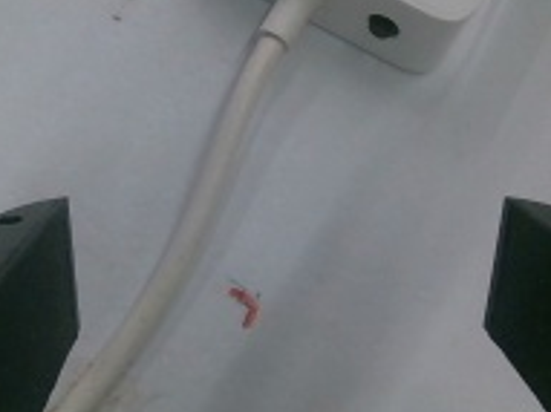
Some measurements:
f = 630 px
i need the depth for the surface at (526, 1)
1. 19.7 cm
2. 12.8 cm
1
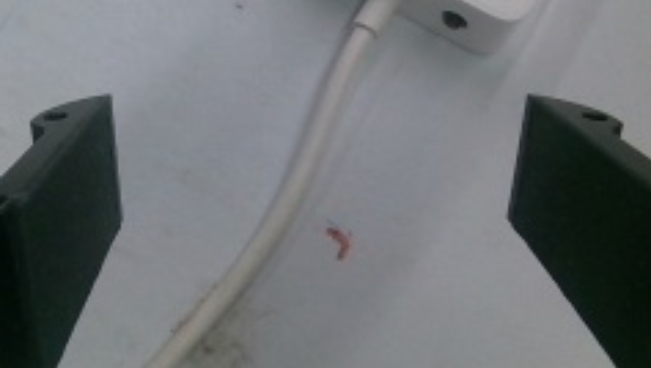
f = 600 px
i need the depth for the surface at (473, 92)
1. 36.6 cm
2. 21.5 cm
2
